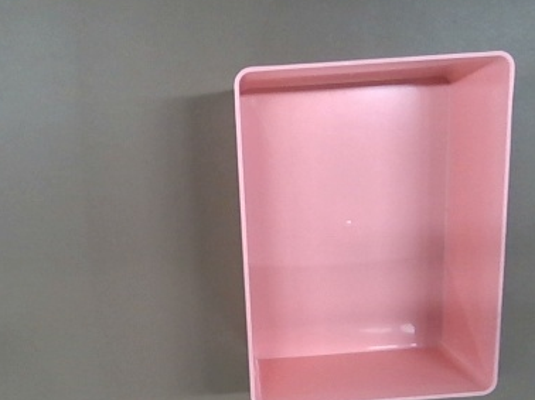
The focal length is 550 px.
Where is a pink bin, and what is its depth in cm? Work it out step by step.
Position in the image: (375, 159)
Endpoints: (244, 238), (504, 224)
Apparent size = sqrt((504 - 244)^2 + (238 - 224)^2) = 260 px
Actual size: about 25.1 cm
Depth = focal length * actual size / apparent size = 550 * 25.1 / 260 = 53.1 cm
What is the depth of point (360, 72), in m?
0.51
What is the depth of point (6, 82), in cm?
55.7
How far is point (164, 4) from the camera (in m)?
0.54
